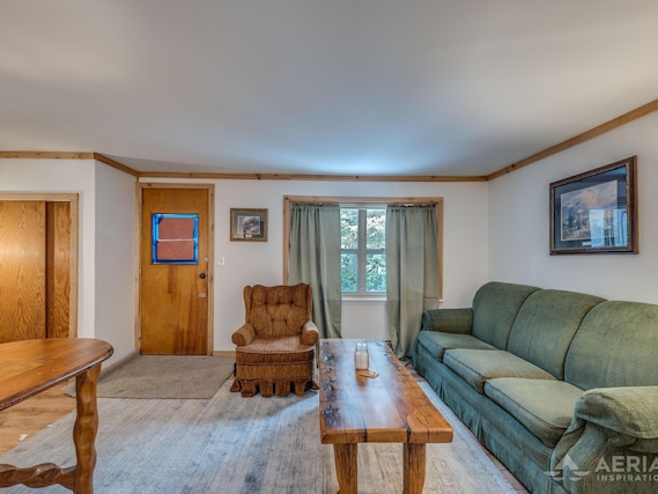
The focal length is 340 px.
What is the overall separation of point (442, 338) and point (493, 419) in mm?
1191

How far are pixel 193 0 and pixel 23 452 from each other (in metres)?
2.91

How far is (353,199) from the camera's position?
4348 millimetres

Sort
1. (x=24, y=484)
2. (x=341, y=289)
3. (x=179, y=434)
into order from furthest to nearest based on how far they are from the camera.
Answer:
(x=341, y=289) → (x=179, y=434) → (x=24, y=484)

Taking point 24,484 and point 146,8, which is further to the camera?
point 24,484

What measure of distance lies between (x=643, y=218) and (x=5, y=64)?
3.96m

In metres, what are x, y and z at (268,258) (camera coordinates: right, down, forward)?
(-0.76, 0.15, 4.28)

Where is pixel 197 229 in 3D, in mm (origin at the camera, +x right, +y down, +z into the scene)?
(-1670, -218, 4256)

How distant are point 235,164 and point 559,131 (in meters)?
3.09

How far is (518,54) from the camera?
171 centimetres

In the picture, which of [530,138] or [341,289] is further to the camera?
[341,289]

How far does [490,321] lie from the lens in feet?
11.3

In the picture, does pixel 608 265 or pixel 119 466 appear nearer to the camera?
pixel 119 466

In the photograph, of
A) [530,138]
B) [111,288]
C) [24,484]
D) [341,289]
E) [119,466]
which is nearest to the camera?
[24,484]

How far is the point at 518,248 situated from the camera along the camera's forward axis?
3.76m

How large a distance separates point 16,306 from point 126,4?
402cm

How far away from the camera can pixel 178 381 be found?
341cm

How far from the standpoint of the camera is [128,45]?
1606 millimetres

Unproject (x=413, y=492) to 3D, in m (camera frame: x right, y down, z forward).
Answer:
(0.42, 1.22, 1.70)

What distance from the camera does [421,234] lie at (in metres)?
4.34

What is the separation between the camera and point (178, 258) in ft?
13.9

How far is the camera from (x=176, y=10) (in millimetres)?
1376

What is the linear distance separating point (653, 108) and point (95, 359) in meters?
3.57
